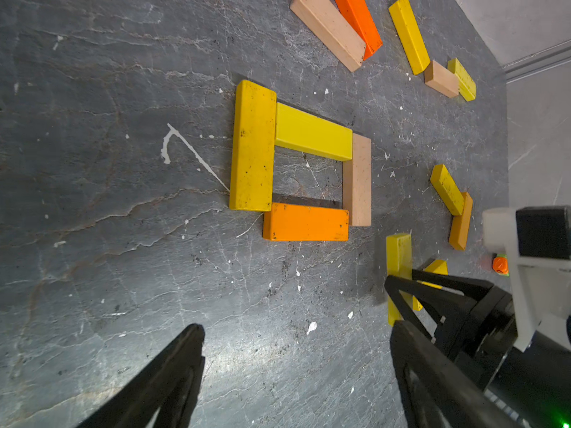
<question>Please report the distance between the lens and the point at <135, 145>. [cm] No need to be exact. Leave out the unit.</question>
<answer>15</answer>
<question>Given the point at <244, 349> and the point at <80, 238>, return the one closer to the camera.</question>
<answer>point at <80, 238></answer>
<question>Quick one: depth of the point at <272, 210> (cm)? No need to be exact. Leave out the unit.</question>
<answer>19</answer>
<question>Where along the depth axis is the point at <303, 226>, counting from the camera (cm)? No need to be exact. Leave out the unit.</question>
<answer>20</answer>
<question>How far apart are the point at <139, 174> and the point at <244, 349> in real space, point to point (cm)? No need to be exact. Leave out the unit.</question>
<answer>14</answer>
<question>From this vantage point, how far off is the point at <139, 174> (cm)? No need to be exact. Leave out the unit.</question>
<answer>15</answer>
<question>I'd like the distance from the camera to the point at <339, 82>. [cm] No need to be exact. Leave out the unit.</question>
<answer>25</answer>
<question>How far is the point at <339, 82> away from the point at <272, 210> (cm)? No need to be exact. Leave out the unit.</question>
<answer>16</answer>
